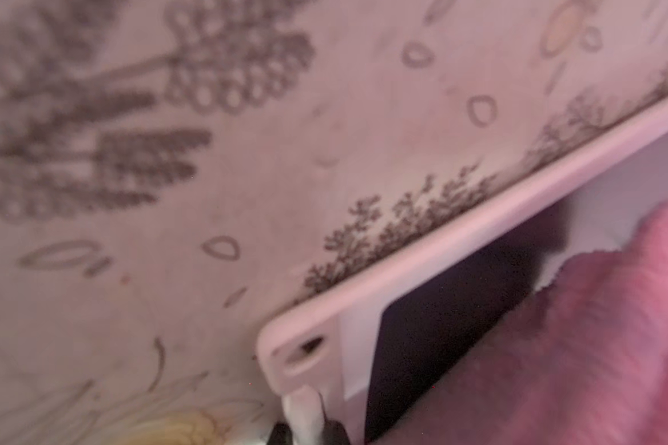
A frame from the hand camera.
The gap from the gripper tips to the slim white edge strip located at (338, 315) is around 0.047 meters.
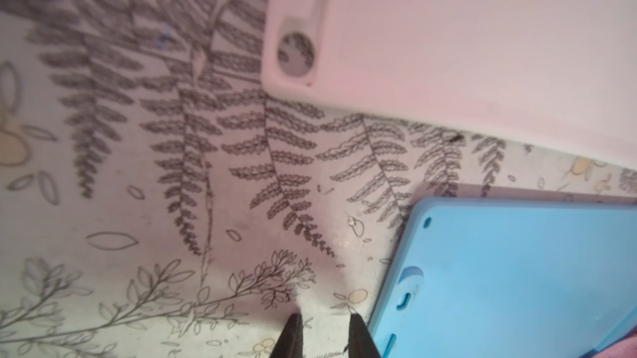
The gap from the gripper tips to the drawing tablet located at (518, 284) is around 0.102 meters.
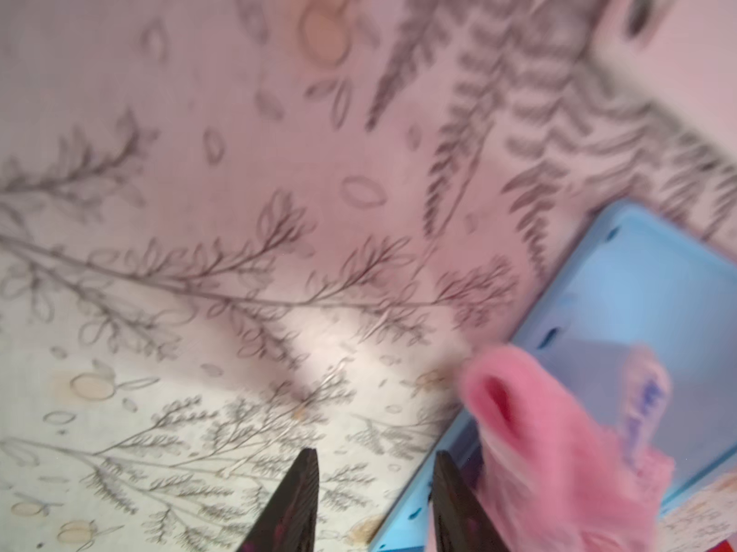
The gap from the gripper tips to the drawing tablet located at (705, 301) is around 0.131 meters.
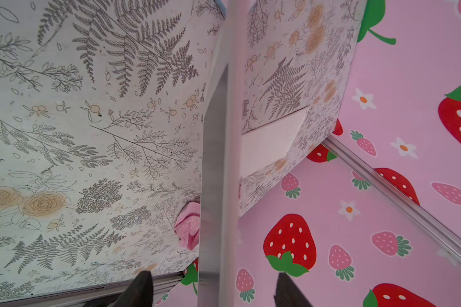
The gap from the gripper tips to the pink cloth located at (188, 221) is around 0.387 meters.
